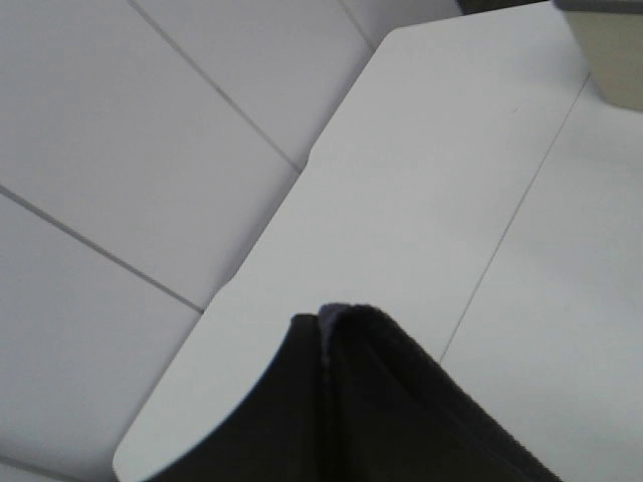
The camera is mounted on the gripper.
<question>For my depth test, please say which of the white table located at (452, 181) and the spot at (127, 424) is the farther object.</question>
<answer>spot at (127, 424)</answer>
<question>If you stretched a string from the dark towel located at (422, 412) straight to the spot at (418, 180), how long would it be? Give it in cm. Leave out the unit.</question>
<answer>87.5</answer>
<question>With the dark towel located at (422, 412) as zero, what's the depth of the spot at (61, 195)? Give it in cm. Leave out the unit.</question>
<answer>83.4</answer>
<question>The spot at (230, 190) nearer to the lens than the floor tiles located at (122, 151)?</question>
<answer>No</answer>
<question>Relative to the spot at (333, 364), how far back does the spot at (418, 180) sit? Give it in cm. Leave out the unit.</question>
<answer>83.2</answer>
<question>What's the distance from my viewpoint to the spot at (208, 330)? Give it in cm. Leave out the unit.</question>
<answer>108.1</answer>
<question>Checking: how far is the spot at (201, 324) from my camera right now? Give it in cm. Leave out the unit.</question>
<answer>111.0</answer>
